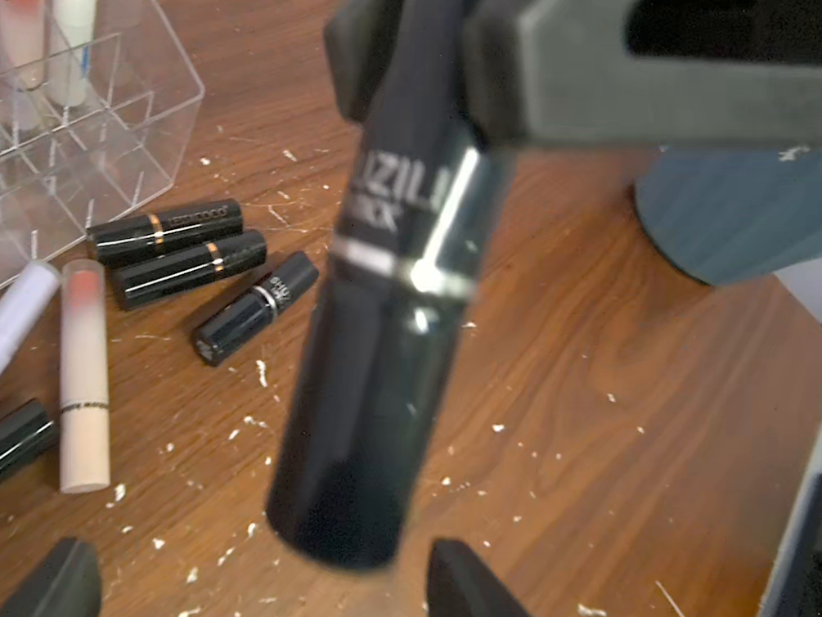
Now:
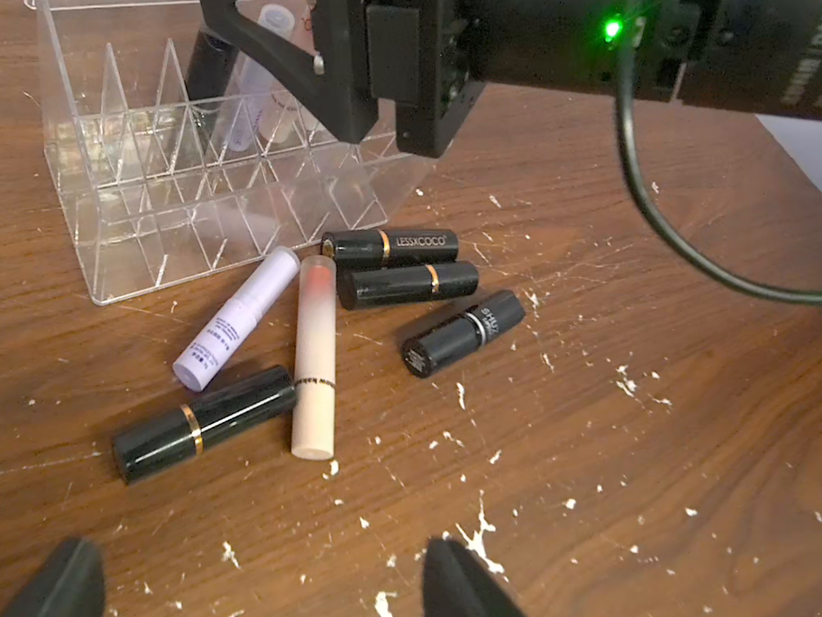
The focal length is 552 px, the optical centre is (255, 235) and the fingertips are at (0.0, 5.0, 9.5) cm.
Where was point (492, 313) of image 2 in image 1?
[282, 281]
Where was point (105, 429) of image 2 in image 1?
out of view
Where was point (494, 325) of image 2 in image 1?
[285, 293]
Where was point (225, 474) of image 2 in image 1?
out of view
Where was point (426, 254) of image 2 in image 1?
[208, 231]
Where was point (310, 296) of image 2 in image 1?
[72, 309]
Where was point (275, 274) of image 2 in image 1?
[28, 295]
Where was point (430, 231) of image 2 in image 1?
[210, 205]
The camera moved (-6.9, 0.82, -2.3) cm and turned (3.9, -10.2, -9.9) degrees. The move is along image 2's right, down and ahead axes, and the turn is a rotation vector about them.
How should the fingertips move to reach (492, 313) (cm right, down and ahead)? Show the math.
In image 1: (282, 281)
Lens distortion: small
Corrected for the turn = (282, 281) rotated by (-3.9, 10.2, 9.9) degrees = (371, 333)
Parallax in x = 371 - 492 = -121 px
Pixels from centre = 371 - 255 = 116 px
Depth = (focal length * move right - pixels from centre * move ahead) / parallax = (552 * (-6.9) - 116 * (-2.3)) / (-121) = (-3808.8 - (-266.8)) / (-121) = -3542 / (-121) = 29.3 cm
Right of the camera: about 12.6 cm
Down from the camera: about 3.8 cm
From the fingertips = (right, down, depth) - fingertips = (12.6, 3.8, 29.3) - (0.0, 5.0, 9.5) = (12.6, -1.2, 19.8) cm
Between the fingers? no
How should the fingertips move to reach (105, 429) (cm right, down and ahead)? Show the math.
In image 1: out of view, so can't triangulate
Depth by eye: about 23.3 cm
Right of the camera: about -6.3 cm
Down from the camera: about 7.6 cm
From the fingertips = (right, down, depth) - fingertips = (-6.3, 7.6, 23.3) - (0.0, 5.0, 9.5) = (-6.3, 2.6, 13.8) cm
Between the fingers? no
